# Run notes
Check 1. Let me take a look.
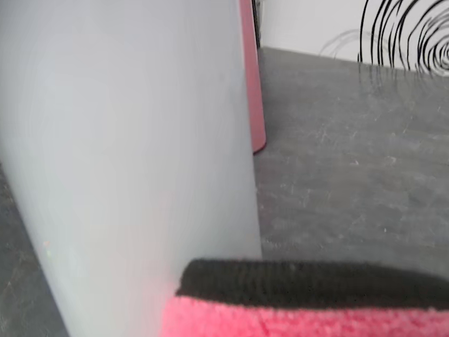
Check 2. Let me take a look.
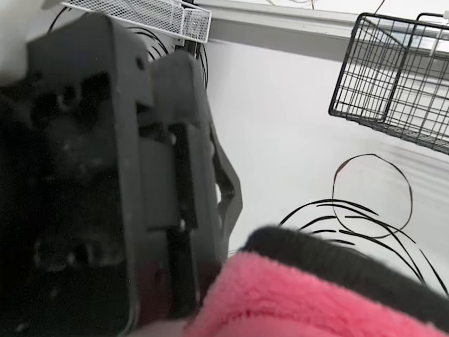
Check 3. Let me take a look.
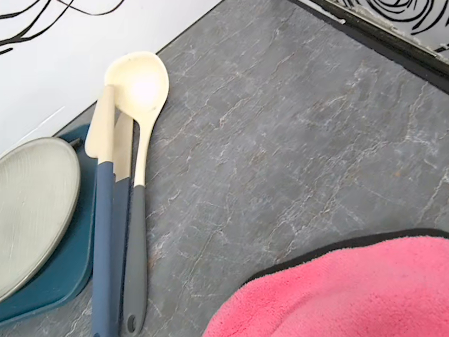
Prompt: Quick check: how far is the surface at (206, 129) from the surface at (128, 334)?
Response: roughly 20.1 centimeters

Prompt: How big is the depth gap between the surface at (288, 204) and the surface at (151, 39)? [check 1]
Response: roughly 30.1 centimeters

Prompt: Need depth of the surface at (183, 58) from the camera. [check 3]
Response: roughly 47.9 centimeters

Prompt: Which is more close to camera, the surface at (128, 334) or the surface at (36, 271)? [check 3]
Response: the surface at (128, 334)

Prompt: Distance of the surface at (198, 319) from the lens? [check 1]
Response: roughly 7.4 centimeters

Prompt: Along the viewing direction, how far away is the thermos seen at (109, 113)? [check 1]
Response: roughly 7.4 centimeters

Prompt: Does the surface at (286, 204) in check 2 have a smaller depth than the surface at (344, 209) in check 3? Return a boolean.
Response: false

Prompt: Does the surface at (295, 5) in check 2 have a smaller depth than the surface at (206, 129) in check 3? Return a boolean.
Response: false

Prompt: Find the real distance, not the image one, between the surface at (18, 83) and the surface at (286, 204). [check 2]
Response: roughly 56.3 centimeters

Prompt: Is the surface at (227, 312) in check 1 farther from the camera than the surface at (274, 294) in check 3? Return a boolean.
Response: false

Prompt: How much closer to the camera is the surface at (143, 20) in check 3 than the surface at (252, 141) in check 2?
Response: 15.5 centimeters

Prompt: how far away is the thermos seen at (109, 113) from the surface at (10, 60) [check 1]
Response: roughly 2.0 centimeters

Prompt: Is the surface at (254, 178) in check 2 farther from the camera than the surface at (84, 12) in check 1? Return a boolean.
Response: true

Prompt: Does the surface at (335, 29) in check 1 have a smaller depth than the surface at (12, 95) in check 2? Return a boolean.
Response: false

